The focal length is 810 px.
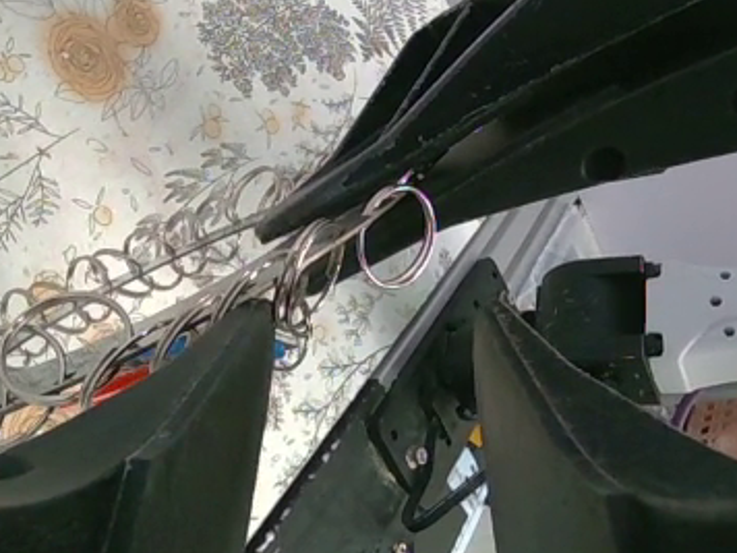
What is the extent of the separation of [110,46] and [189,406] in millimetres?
337

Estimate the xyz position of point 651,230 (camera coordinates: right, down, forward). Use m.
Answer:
(0.280, -0.045, 0.789)

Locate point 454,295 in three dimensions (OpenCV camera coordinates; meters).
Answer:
(0.062, 0.013, 0.578)

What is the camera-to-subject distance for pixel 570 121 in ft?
0.543

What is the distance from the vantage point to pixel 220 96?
44.0cm

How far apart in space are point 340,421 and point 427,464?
7.0 cm

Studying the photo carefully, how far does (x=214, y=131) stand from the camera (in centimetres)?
43.3

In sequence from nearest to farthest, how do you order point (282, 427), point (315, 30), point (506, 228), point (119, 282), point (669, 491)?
1. point (669, 491)
2. point (119, 282)
3. point (282, 427)
4. point (315, 30)
5. point (506, 228)

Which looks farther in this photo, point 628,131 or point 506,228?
point 506,228

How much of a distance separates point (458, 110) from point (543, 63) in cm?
2.1

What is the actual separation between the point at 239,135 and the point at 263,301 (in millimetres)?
307

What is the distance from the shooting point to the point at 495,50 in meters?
0.165

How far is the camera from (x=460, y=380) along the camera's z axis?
0.527 m

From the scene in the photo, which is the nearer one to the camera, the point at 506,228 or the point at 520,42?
the point at 520,42

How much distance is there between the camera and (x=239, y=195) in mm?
436

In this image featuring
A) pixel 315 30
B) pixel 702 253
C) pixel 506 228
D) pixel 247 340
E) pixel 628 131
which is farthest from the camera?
pixel 702 253

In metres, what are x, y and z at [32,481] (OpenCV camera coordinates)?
(-0.028, 0.017, 0.070)

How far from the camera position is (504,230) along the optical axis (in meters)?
0.664

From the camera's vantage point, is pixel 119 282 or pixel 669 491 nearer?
pixel 669 491

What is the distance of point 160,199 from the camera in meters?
0.397

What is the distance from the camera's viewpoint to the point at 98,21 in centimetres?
38.6

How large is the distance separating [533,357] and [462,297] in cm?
46.7

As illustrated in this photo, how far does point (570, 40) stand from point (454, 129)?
31 millimetres
